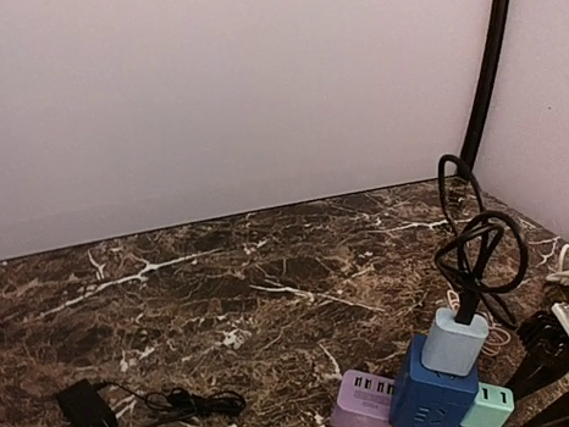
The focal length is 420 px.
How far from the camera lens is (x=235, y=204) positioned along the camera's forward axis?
2.301 ft

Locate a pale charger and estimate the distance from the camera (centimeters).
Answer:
(454, 343), 28.0 centimeters

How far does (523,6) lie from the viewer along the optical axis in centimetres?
78.2

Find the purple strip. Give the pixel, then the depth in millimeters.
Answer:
(368, 400), 341 millimeters

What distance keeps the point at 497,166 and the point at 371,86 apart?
1.411 feet

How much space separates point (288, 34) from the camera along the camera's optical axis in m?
0.61

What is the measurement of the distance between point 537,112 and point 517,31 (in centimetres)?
19.6

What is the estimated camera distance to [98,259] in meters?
0.52

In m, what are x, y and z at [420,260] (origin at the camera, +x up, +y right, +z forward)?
(-0.069, 0.207, 0.610)

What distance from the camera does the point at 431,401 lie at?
0.958ft

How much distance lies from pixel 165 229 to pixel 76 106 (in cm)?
24.5

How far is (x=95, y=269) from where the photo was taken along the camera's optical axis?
504 mm

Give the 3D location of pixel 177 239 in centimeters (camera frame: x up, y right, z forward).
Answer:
(-3.7, -15.3, 58.7)

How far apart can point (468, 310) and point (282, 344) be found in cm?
21.7

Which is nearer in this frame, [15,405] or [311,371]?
[15,405]

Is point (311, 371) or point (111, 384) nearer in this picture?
point (111, 384)

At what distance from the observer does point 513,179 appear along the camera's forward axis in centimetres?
91.1

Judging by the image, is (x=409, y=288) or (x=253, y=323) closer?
(x=253, y=323)

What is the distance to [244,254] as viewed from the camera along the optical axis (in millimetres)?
574
